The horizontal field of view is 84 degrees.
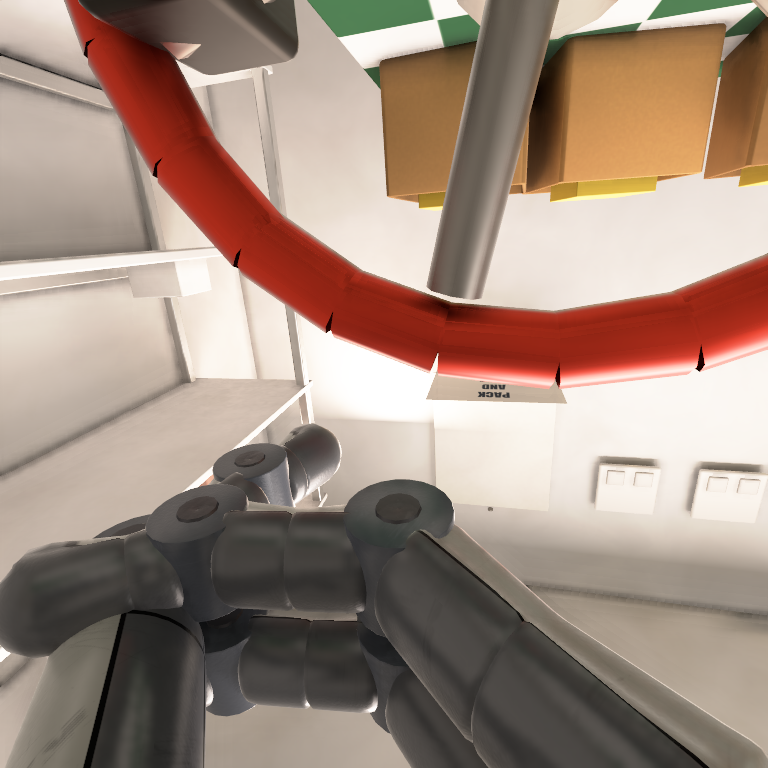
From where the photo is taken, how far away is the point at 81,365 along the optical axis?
1.13 m

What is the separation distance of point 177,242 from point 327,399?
2.824 feet

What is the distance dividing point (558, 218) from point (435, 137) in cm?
99.5

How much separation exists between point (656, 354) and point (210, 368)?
1714mm

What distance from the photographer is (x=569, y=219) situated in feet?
4.79

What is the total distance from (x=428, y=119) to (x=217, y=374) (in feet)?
4.37

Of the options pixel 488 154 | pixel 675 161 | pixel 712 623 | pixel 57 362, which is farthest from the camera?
pixel 712 623

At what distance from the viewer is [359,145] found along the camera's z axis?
1.54 metres

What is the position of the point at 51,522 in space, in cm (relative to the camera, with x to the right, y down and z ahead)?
(-60.3, 25.1, 76.7)

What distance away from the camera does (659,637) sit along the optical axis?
1726 mm

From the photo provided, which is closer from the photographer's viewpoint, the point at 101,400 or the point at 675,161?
the point at 675,161

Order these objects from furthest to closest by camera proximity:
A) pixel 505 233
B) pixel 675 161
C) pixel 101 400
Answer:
pixel 505 233
pixel 101 400
pixel 675 161

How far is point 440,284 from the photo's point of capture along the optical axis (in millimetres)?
114

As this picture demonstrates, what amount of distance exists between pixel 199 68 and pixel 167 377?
1466 mm

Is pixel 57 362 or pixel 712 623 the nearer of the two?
pixel 57 362

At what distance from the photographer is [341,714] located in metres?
1.53

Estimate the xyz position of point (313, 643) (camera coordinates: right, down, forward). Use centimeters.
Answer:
(-1.2, 4.5, 7.3)

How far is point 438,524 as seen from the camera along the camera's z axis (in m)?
0.06

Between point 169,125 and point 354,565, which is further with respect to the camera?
point 169,125

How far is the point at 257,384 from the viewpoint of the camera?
4.704ft

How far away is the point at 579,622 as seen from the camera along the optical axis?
1.81 metres

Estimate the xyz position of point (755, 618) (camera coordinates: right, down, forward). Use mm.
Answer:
(1562, 986, 1778)

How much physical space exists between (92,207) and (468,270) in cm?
139.3
